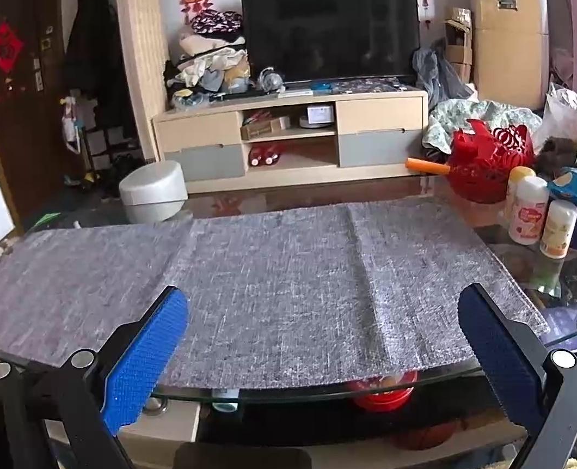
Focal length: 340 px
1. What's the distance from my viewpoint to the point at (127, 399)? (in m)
About 0.074 meters
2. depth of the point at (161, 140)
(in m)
About 1.702 meters
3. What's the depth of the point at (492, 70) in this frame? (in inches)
About 59.1 inches
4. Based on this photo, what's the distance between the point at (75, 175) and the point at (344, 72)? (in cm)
About 211.0 centimeters
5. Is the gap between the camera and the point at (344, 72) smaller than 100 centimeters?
No
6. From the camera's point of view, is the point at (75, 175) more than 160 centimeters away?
Yes
